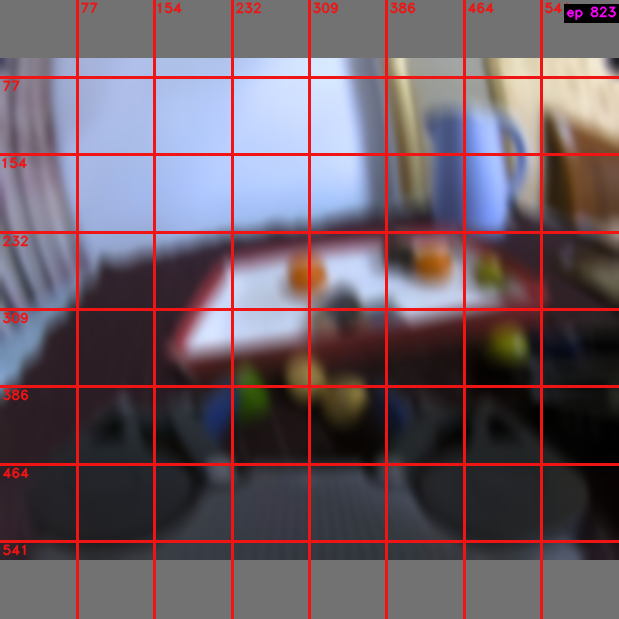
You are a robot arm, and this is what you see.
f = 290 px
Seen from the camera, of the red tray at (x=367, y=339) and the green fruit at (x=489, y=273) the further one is the green fruit.
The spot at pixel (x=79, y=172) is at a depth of 0.748 m.
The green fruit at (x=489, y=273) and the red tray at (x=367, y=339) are 0.168 m apart.
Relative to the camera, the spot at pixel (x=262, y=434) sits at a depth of 0.167 m.
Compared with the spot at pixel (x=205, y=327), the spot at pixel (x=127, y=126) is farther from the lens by 0.433 m.
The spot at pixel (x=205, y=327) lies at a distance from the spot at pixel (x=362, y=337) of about 0.150 m.
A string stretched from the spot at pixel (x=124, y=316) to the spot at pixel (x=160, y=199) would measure 0.682 m.
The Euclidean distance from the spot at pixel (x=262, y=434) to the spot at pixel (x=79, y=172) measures 1.200 m.
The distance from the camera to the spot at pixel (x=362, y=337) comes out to 0.192 m.
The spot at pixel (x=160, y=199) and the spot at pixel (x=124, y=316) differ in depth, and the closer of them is the spot at pixel (x=124, y=316).
